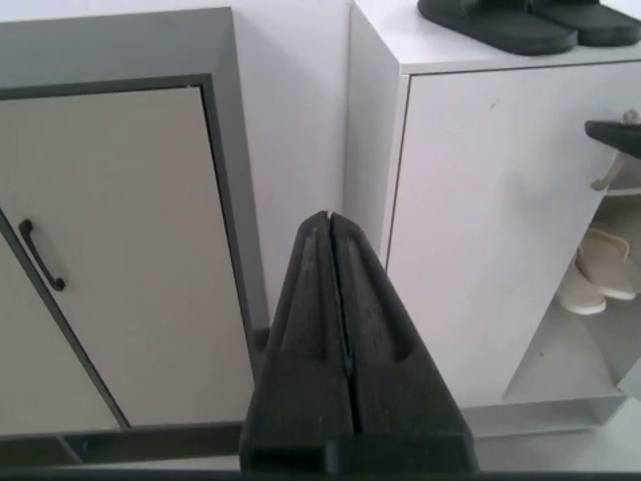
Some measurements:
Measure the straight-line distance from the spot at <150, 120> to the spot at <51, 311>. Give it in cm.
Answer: In the real scene, the spot at <150, 120> and the spot at <51, 311> are separated by 29.6 cm, point to point.
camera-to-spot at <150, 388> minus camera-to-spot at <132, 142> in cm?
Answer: The depth gap between the spot at <132, 142> and the farther spot at <150, 388> is 24.5 cm.
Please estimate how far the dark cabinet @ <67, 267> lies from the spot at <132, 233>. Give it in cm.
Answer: The estimated distance from the spot at <132, 233> to the dark cabinet @ <67, 267> is 9.5 cm.
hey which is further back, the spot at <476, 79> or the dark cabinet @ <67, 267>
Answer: When the spot at <476, 79> and the dark cabinet @ <67, 267> are compared by camera distance, the farther is the dark cabinet @ <67, 267>.
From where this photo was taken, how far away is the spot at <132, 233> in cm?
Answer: The spot at <132, 233> sits 44.8 cm from the camera.
